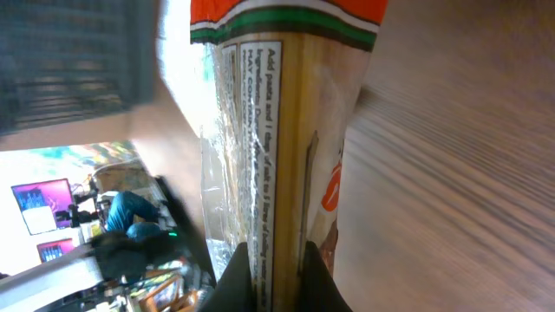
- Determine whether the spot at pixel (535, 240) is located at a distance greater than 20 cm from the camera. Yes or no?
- no
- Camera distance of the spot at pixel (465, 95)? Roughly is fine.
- approx. 15 cm
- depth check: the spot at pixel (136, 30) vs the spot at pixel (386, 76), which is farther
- the spot at pixel (136, 30)
